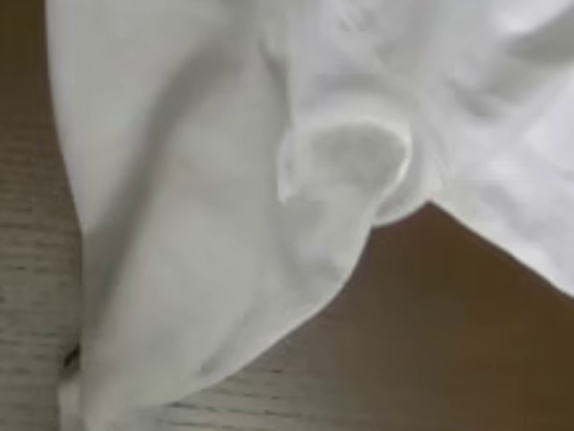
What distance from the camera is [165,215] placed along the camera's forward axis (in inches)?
11.28

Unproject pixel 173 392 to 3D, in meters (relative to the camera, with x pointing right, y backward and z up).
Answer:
(-0.041, -0.308, -0.064)

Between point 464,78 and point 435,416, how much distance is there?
129 mm

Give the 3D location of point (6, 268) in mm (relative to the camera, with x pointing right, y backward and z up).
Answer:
(-93, -286, -18)

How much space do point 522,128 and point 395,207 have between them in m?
0.05

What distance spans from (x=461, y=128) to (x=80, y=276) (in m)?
0.14

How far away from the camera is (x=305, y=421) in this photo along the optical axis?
319 millimetres

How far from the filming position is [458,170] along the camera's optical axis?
0.30 meters

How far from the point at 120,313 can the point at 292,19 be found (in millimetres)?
114

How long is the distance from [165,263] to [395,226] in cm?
8.0

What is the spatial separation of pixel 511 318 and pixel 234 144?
12.4 cm

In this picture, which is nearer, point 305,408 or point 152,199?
point 152,199

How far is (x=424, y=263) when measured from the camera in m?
0.31

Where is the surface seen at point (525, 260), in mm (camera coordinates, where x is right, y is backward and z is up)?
(86, -309, -16)

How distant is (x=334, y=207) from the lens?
0.960 ft

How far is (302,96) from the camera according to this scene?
28.1cm

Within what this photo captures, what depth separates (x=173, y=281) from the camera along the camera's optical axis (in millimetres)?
295

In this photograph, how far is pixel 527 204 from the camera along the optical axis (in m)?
0.30

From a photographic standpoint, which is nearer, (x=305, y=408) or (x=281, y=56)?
(x=281, y=56)

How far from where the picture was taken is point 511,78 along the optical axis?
0.29 meters
